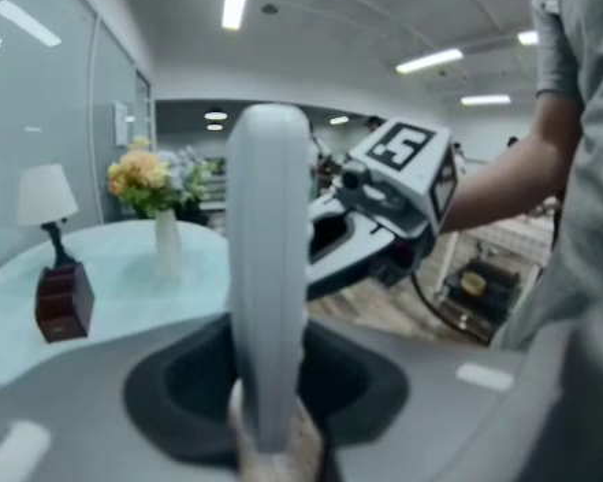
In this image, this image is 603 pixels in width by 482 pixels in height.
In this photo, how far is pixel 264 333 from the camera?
6.9 cm

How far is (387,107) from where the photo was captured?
3952 millimetres

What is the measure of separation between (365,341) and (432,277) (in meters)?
2.460

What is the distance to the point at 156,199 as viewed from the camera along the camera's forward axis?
0.383 metres

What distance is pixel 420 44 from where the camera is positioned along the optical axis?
268.3 centimetres

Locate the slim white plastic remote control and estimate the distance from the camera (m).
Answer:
(271,271), 0.063 m

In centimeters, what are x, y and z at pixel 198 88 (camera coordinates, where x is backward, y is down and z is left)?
(-256.2, -252.9, 162.8)

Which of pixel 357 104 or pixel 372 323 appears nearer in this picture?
pixel 372 323

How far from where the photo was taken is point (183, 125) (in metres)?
3.650

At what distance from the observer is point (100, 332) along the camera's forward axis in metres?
0.311

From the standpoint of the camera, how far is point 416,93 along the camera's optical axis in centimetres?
404.6

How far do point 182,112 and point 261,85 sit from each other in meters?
2.036

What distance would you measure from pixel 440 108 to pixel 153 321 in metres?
6.860

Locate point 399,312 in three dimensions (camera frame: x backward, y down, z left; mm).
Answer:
(-1601, 573, -783)

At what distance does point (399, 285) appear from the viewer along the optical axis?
1.947 metres

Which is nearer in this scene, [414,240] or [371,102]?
[414,240]

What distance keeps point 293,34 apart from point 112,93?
324.6 cm

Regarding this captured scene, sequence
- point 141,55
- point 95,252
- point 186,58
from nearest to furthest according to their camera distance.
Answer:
point 95,252 → point 141,55 → point 186,58
